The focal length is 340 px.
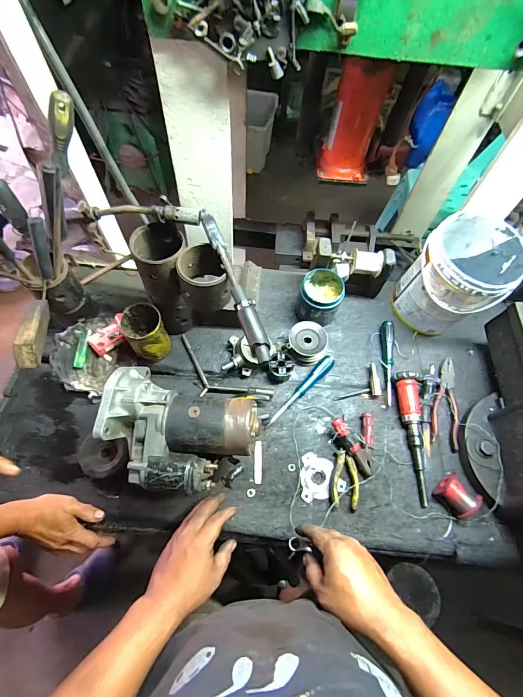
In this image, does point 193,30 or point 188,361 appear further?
point 188,361

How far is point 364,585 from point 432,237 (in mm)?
582

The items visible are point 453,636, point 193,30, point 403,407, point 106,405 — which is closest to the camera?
point 106,405

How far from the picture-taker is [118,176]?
61.7 cm

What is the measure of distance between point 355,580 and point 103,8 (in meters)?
2.730

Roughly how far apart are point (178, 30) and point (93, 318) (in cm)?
52.6

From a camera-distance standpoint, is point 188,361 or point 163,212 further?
point 188,361

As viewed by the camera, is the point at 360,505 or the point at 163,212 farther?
the point at 360,505

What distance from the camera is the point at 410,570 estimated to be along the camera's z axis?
1248mm

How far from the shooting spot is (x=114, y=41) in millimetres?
1948

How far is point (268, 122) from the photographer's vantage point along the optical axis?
2.109 m

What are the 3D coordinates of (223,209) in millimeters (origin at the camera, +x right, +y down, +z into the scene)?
(-94, -341, 834)

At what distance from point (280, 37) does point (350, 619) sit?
0.789 m

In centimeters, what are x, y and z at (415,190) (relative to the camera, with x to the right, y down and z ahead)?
(48.2, -49.6, 106.7)

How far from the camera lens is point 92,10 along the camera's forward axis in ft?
6.031

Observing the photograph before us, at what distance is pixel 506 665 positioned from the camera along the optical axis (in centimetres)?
134.1

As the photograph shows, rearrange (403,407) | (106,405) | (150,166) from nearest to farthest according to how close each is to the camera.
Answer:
1. (106,405)
2. (403,407)
3. (150,166)

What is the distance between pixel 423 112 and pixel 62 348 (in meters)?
2.441

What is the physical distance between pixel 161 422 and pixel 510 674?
1.833 meters

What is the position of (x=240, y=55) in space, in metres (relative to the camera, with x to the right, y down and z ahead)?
(-0.032, -0.453, 0.526)

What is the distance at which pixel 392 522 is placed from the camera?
598 millimetres

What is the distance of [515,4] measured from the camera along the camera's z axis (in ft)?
1.513

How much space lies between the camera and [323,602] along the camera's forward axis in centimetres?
41.8
